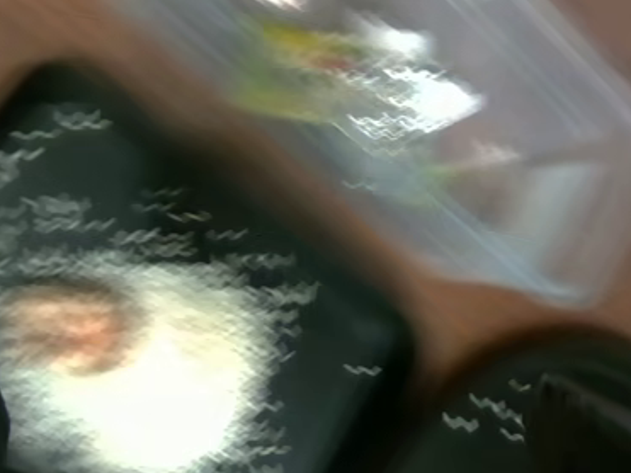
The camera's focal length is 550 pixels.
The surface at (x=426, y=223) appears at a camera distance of 37.9 cm.
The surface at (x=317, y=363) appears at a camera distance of 34.5 cm.
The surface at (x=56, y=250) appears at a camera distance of 28.6 cm.
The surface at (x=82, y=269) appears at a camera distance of 29.1 cm.
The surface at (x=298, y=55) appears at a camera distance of 35.1 cm.
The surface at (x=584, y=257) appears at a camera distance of 44.3 cm.
